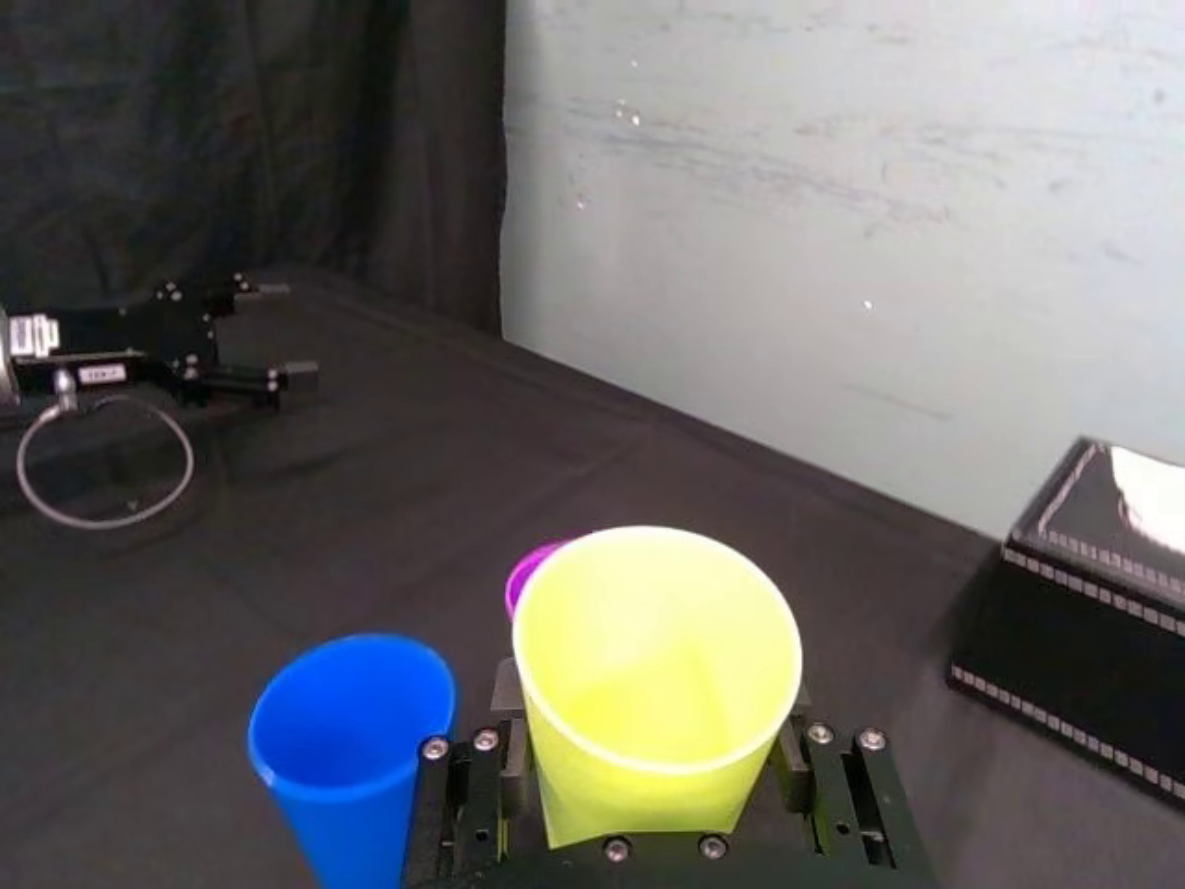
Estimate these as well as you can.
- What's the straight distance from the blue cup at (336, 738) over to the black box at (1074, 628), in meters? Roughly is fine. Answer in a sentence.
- The segment joining the blue cup at (336, 738) and the black box at (1074, 628) has a length of 0.30 m.
